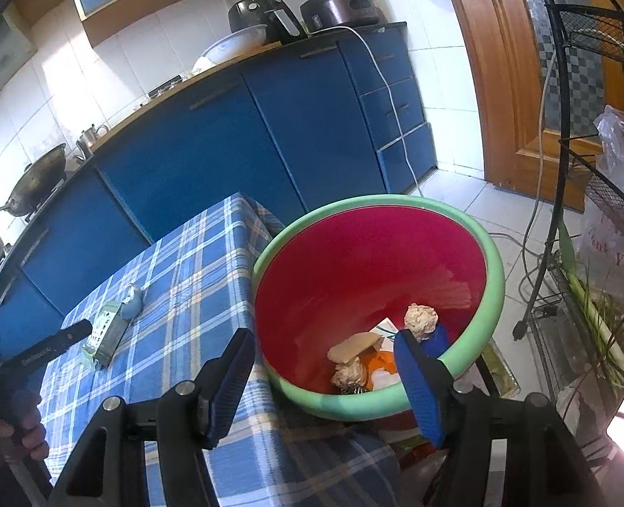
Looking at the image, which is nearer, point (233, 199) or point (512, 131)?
point (233, 199)

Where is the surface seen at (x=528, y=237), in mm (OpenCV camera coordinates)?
(778, -67, 753)

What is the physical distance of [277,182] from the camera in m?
0.83

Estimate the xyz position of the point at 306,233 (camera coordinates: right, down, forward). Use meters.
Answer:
(-0.006, -0.024, 0.328)

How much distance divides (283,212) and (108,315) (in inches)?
26.21

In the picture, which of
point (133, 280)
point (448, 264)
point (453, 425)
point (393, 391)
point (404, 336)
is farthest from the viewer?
point (133, 280)

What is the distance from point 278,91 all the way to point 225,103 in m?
0.17

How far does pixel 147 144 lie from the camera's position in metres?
0.56

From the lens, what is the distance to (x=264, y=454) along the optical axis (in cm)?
12.2

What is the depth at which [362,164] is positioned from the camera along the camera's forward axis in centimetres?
100.1

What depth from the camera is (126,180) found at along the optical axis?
0.56m

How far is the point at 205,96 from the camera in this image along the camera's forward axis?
0.60 meters

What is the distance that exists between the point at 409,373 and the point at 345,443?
0.18 metres

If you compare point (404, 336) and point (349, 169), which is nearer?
point (404, 336)

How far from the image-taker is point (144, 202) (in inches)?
24.20

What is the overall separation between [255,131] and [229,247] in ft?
1.80

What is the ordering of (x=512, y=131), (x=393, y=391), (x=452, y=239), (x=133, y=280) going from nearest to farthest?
(x=393, y=391)
(x=452, y=239)
(x=133, y=280)
(x=512, y=131)

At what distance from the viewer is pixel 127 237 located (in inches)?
24.36

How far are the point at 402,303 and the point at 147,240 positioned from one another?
659 millimetres

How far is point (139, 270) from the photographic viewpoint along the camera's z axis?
0.40 meters

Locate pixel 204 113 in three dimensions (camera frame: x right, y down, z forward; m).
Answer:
(-0.291, -0.375, 0.620)

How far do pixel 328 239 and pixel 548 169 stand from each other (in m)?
1.00

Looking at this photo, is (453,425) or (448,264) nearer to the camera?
(453,425)
